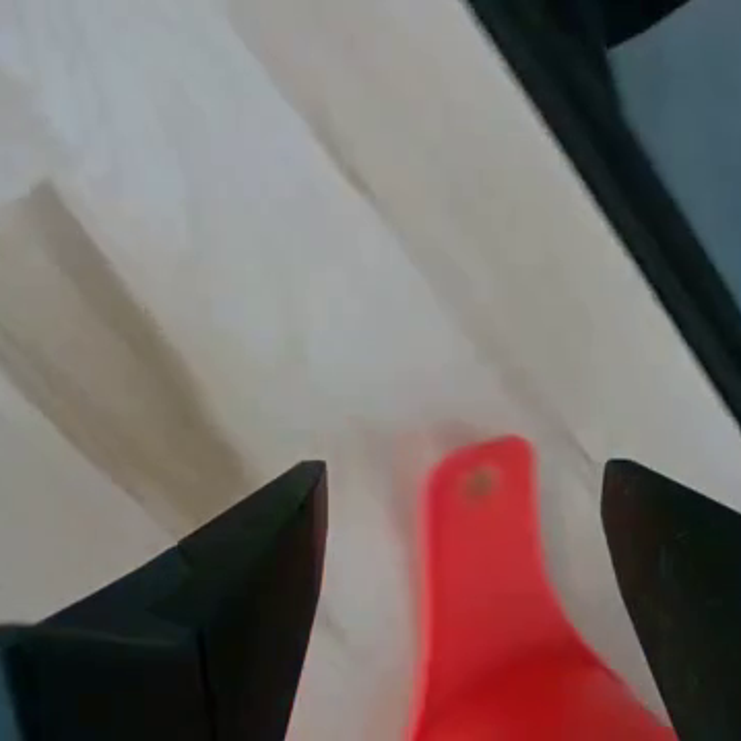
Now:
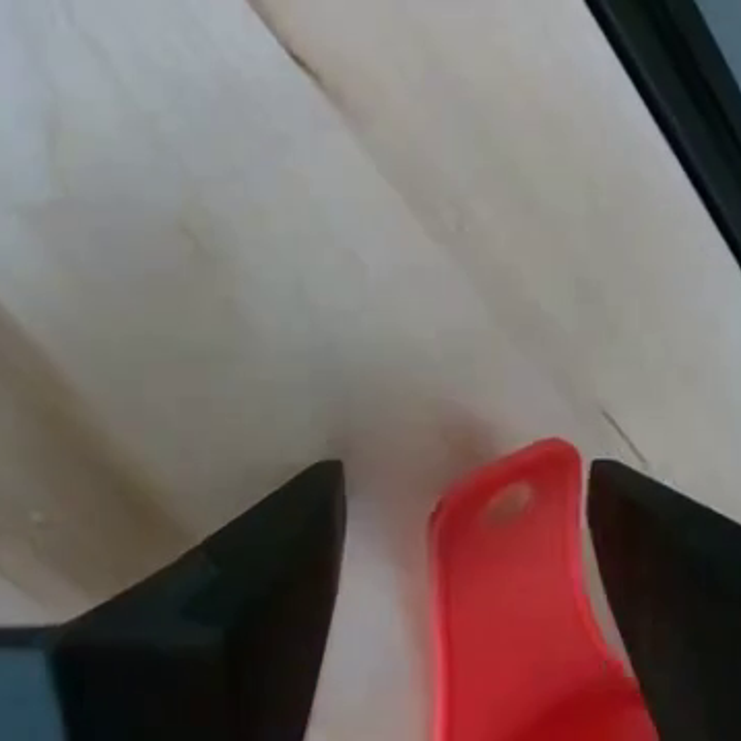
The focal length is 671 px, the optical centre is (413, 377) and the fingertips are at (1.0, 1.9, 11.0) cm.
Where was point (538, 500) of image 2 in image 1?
[503, 482]
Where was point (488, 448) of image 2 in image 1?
[462, 440]
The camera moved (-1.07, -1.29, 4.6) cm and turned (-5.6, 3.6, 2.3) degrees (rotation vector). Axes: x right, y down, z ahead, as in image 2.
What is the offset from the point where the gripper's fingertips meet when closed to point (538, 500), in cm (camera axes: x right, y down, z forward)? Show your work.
Match in image 1: (503, 482)
Lens distortion: small
With the camera's turn undone = (503, 482) rotated by (5.6, -3.6, -2.3) degrees = (462, 412)
Shift in y = 412 - 500 = -88 px
Pixels from centre = 412 - 377 = 35 px
Depth = (focal length * move down - pixels from centre * move ahead) / shift = (671 * (-1.29) - 35 * 4.6) / (-88) = (-865.59 - 161) / (-88) = -1026.59 / (-88) = 11.7 cm
Right of the camera = (x - centre x) * depth / focal length = (538 - 413) * 11.7 / 671 = 2.2 cm
Down from the camera = (y - centre y) * depth / focal length = (500 - 377) * 11.7 / 671 = 2.1 cm
From the fingertips = (right, down, depth) - fingertips = (2.2, 2.1, 11.7) - (1.0, 1.9, 11.0) = (1.2, 0.2, 0.7) cm
Between the fingers? maybe
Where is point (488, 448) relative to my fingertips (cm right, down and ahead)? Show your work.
Match in image 1: (462, 440)
Lens distortion: small
With the camera's turn undone = (462, 440) rotated by (5.6, -3.6, -2.3) degrees = (421, 373)
Shift in y = 373 - 448 = -75 px
Pixels from centre = 373 - 377 = -4 px
Depth = (focal length * move down - pixels from centre * move ahead) / shift = (671 * (-1.29) - (-4) * 4.6) / (-75) = (-865.59 - (-18.4)) / (-75) = -847.19 / (-75) = 11.3 cm
Right of the camera = (x - centre x) * depth / focal length = (488 - 413) * 11.3 / 671 = 1.3 cm
Down from the camera = (y - centre y) * depth / focal length = (448 - 377) * 11.3 / 671 = 1.2 cm
From the fingertips = (right, down, depth) - fingertips = (1.3, 1.2, 11.3) - (1.0, 1.9, 11.0) = (0.3, -0.7, 0.3) cm
Between the fingers? maybe
